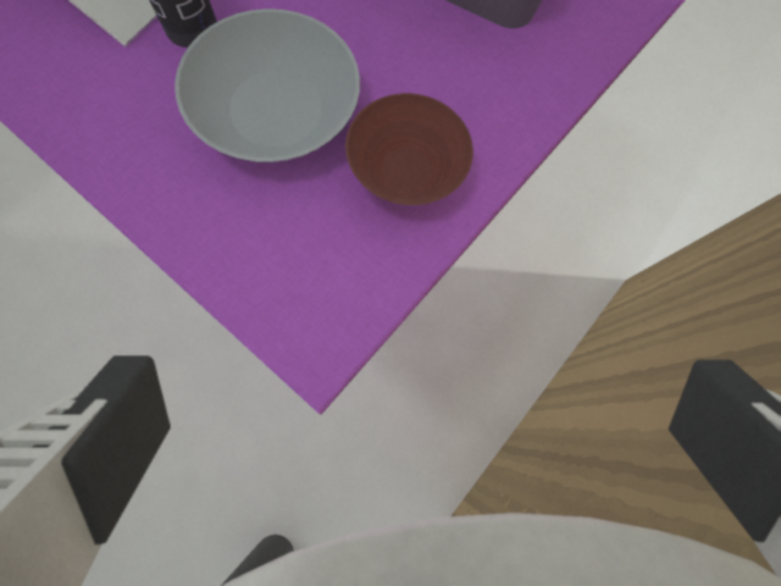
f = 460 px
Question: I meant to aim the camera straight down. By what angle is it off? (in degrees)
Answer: 16 degrees.

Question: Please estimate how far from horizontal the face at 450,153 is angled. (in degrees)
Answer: 48 degrees.

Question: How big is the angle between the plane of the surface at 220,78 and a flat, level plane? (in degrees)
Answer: 40 degrees.

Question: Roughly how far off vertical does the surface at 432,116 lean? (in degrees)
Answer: 38 degrees.

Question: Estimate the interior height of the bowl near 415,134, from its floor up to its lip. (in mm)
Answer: 31 millimeters.

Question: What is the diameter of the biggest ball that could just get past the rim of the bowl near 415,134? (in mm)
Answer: 94 millimeters.

